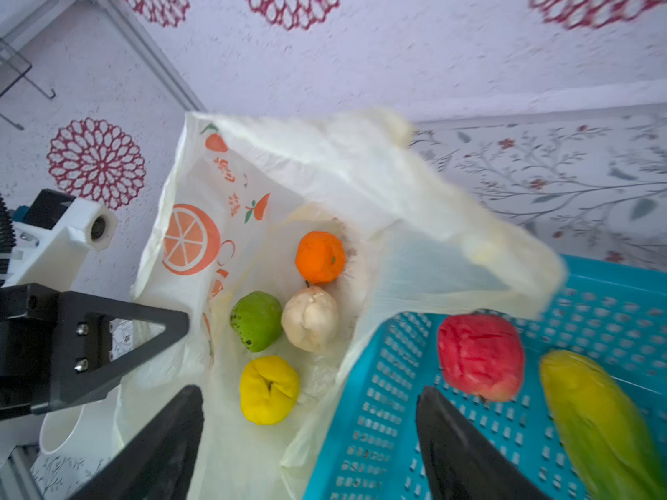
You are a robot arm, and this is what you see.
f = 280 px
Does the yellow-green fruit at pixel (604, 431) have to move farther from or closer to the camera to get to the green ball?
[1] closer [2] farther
2

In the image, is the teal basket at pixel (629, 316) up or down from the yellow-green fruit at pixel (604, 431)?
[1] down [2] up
2

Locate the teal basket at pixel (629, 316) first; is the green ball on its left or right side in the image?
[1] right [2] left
2

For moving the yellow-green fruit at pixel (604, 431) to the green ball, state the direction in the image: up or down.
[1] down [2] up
2

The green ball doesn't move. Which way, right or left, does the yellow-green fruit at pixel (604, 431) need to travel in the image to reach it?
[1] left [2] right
1

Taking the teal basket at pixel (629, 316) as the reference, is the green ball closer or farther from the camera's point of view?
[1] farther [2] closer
1

